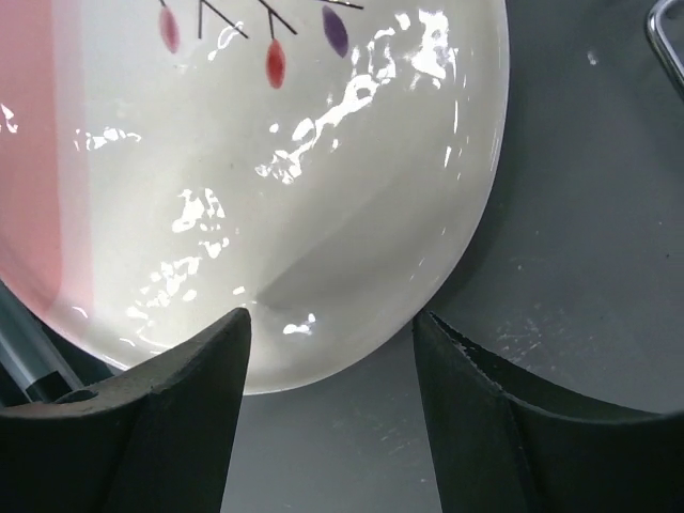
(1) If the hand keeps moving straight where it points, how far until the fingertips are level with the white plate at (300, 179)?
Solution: Approx. 34 mm.
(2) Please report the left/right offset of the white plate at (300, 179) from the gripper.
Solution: Looks like 10 mm to the left.
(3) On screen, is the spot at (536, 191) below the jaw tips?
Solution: No.
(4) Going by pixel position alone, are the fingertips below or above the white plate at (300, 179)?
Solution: The fingertips appear below the white plate at (300, 179) in the image.
